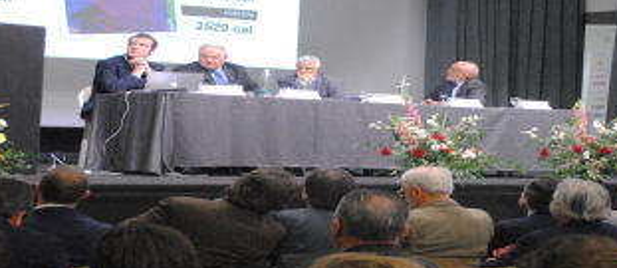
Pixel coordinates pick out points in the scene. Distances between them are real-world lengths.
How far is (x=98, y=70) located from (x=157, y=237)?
5642 mm

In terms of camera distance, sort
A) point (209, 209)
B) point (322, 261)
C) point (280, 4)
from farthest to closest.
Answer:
1. point (280, 4)
2. point (209, 209)
3. point (322, 261)

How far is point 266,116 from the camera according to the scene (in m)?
7.20

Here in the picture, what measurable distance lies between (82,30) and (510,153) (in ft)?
11.4

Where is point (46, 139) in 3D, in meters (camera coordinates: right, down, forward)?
(-2.12, 0.05, 9.16)

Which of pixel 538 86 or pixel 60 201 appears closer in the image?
pixel 60 201

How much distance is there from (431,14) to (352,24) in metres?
0.91

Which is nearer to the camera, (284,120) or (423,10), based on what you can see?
(284,120)

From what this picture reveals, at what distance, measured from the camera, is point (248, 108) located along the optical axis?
7110 millimetres

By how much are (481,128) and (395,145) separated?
0.94m

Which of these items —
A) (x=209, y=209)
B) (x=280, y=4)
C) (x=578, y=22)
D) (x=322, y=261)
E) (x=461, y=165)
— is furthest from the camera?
(x=578, y=22)

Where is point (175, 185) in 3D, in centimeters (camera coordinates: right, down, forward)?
(-70, 27, 596)

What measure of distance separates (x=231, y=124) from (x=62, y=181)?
303 cm

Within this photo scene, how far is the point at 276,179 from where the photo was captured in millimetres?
3973

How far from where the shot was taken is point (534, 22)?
38.3 ft

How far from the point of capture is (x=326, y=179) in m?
4.33

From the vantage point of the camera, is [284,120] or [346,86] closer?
[284,120]

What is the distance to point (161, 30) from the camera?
9.17m

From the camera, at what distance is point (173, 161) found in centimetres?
678

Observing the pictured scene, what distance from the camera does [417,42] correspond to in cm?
1131

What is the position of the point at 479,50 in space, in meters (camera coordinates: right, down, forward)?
(1.72, -0.84, 11.25)

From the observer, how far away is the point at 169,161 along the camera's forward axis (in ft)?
22.2

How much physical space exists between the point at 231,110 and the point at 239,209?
302 centimetres
